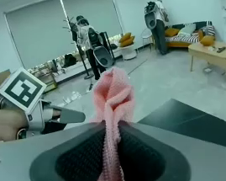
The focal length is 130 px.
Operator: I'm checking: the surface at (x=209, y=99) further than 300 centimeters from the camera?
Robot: No.
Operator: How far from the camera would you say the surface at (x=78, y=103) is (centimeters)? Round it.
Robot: Roughly 242 centimeters.
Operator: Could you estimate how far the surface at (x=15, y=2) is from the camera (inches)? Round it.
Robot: Roughly 94 inches.
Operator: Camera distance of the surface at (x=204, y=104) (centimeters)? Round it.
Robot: Roughly 135 centimeters.
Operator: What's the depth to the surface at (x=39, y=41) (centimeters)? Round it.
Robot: Roughly 316 centimeters.
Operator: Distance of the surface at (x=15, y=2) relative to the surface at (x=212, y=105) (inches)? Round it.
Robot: Roughly 186 inches.
